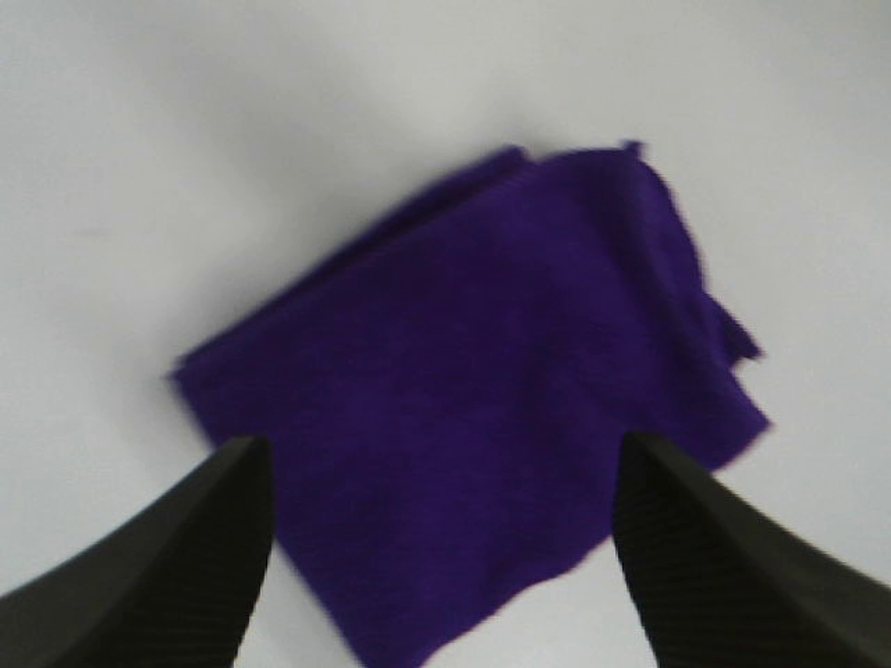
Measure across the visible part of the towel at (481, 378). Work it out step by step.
Physical size: about 13.8 cm
Edges: (378, 223), (594, 548)
Size in the image = sqrt((594 - 378)^2 + (548 - 223)^2) = 390 px
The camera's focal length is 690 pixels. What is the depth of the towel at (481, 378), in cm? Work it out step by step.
Depth = focal length * physical size / size in the image = 690 * 13.8 / 390 = 24.4 cm
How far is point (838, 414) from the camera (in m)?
0.27
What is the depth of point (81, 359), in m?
0.21
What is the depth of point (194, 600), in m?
0.09
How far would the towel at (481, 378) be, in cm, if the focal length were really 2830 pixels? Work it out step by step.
Depth = focal length * physical size / size in the image = 2830 * 13.8 / 390 = 100.1 cm
